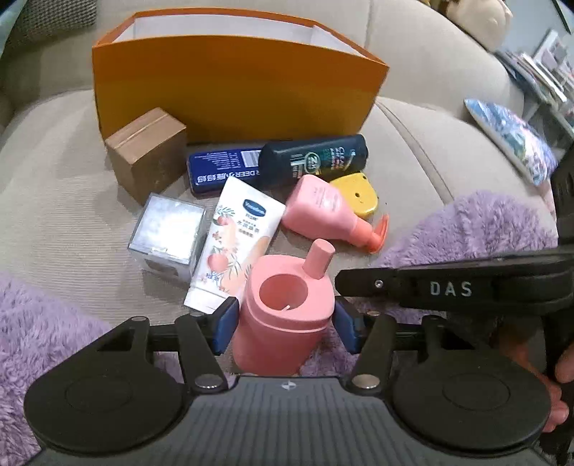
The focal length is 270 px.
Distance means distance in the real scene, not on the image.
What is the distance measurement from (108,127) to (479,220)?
33.7cm

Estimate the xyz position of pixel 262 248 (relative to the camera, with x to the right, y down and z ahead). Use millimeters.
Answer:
(-18, 8, 194)

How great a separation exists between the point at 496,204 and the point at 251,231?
8.58 inches

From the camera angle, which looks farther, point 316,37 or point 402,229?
point 316,37

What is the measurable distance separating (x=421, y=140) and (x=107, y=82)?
0.46m

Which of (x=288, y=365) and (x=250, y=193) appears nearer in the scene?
(x=288, y=365)

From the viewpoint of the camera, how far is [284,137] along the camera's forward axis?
267 millimetres

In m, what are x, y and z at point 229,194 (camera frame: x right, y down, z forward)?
(-0.043, -0.033, 0.197)

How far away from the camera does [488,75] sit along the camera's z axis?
53.7cm

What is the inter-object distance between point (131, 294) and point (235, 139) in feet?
0.57

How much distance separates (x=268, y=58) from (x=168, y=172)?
0.410ft

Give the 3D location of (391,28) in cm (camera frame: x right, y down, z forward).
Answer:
(22.1, -44.5, 40.6)

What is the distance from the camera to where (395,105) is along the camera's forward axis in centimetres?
47.9

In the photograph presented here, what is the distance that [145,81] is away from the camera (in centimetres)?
16.5

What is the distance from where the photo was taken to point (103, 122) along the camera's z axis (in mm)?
178

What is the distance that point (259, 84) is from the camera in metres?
0.20

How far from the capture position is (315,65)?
0.20m

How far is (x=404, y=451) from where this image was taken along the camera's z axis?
3.5cm

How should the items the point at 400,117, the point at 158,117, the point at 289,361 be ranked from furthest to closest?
1. the point at 400,117
2. the point at 158,117
3. the point at 289,361

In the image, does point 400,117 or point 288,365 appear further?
point 400,117

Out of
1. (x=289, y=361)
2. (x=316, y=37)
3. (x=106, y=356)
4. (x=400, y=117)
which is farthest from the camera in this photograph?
(x=400, y=117)

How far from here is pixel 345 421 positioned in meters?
0.05

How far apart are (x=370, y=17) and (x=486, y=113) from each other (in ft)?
1.42
